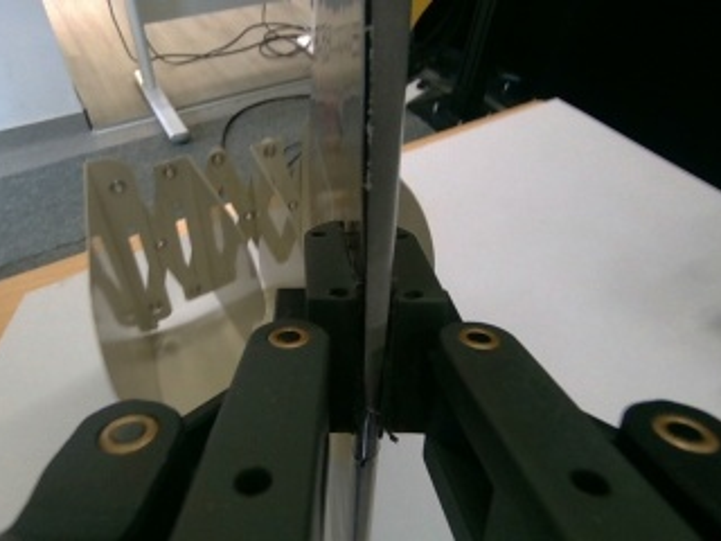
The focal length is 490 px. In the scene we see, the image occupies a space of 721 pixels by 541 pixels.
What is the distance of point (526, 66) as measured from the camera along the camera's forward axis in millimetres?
1659

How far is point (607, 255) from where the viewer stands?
0.51m

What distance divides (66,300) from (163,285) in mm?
114

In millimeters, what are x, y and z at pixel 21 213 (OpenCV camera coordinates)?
(-988, -168, 1340)

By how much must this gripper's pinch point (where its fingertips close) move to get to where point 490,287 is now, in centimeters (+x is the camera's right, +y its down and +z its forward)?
(11.8, 0.9, 35.1)

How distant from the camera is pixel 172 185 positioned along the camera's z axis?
0.31m

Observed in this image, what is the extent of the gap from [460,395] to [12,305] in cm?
45.5

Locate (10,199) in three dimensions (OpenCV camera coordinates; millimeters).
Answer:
(-1044, -212, 1366)

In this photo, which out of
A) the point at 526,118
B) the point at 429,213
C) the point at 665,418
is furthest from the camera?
the point at 526,118

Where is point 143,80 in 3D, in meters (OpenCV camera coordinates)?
(-0.815, -0.715, 1.760)

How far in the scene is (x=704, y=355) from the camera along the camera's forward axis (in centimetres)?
43.8

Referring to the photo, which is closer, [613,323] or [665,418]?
[665,418]

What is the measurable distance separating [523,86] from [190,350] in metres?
1.64

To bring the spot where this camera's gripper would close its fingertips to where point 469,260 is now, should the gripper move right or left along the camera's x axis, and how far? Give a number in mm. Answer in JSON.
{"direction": "right", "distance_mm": 104}

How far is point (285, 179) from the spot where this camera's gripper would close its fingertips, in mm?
256

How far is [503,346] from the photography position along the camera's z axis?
0.251ft

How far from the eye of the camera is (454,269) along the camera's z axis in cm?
47.5

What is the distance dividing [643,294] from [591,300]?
0.06 m

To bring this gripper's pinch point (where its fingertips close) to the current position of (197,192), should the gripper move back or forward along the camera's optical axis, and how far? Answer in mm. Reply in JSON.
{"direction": "forward", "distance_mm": 207}

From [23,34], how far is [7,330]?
138.6cm

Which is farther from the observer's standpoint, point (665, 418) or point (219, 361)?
point (219, 361)

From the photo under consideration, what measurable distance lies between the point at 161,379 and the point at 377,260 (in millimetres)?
336

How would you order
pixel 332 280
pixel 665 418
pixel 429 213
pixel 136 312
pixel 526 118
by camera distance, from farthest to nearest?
1. pixel 526 118
2. pixel 429 213
3. pixel 136 312
4. pixel 332 280
5. pixel 665 418

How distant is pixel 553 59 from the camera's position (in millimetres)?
1496

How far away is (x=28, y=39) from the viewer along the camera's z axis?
4.419 feet

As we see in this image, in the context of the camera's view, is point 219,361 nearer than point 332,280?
No

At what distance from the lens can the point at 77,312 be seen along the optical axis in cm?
39.8
